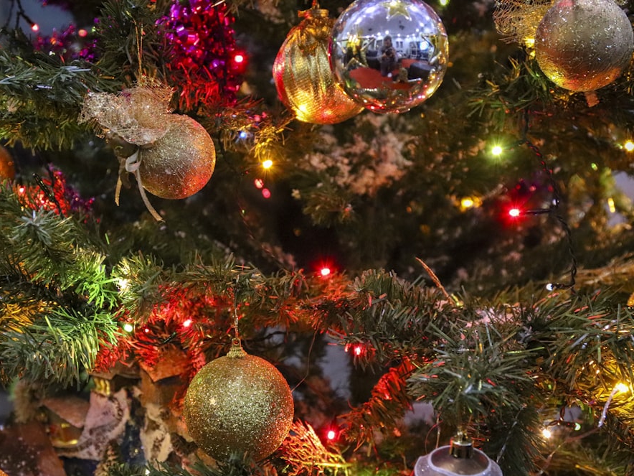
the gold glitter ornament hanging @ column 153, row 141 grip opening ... 9.5 centimetres
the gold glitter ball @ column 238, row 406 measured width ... 7.0 centimetres
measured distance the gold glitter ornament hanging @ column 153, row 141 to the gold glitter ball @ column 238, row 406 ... 18.0 centimetres
